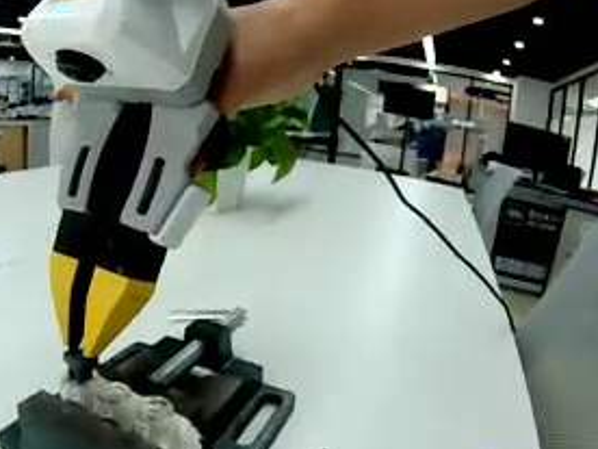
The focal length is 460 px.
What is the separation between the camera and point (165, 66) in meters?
0.170

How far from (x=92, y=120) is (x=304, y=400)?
23.5 cm

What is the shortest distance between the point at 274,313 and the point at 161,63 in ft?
1.065

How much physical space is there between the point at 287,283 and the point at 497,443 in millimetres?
318

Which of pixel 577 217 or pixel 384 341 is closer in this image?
pixel 384 341

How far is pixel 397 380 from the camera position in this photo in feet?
1.176

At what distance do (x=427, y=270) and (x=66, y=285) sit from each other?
1.874 feet

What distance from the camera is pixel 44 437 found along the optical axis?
7.20 inches

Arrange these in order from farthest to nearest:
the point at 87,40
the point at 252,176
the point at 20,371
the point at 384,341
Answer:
1. the point at 252,176
2. the point at 384,341
3. the point at 20,371
4. the point at 87,40

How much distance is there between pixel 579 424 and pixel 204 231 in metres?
0.594

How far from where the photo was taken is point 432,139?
5.046 meters

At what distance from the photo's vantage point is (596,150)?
15.743ft

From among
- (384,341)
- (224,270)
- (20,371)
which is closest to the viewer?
(20,371)

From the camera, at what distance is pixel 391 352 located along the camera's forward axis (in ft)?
1.334

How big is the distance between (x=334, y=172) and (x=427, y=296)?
120.1 cm

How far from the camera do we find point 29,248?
53.9 cm

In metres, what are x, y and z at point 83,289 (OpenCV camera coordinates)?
(-0.108, 0.031, 0.211)

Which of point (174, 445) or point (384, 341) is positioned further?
point (384, 341)

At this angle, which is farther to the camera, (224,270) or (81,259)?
(224,270)

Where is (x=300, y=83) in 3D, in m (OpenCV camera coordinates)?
(0.002, -0.072, 0.228)

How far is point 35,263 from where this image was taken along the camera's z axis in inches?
19.21

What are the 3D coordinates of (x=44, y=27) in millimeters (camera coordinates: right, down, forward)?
(-97, -82, 151)

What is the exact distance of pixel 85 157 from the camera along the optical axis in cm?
20.7
